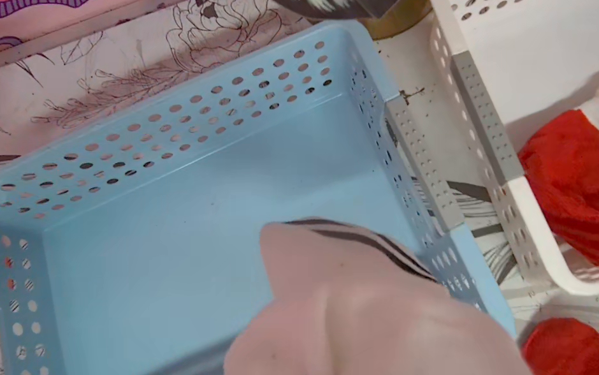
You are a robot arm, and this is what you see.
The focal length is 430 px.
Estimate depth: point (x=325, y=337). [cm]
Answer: 9.0 cm
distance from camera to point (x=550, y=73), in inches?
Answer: 12.6 in
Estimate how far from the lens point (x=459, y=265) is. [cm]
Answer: 23.5 cm
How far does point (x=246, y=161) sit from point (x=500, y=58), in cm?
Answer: 21.8 cm
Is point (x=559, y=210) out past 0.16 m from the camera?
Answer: Yes
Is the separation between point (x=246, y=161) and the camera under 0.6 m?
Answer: Yes
